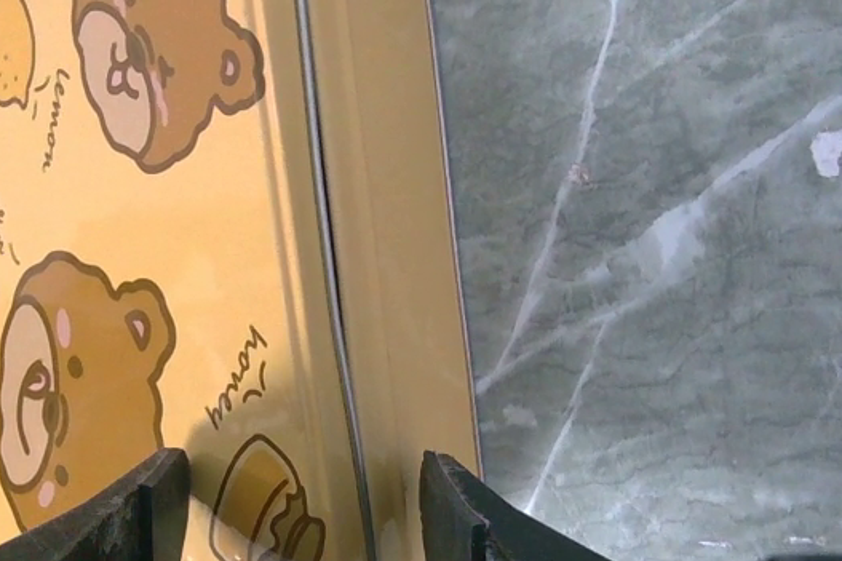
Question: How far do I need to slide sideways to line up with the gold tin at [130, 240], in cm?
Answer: 4.0 centimeters to the left

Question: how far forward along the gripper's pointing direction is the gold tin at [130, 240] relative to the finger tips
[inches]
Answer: 1.6 inches

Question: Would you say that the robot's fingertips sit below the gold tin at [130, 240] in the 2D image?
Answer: yes

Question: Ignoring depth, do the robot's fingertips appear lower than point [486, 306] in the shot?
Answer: yes

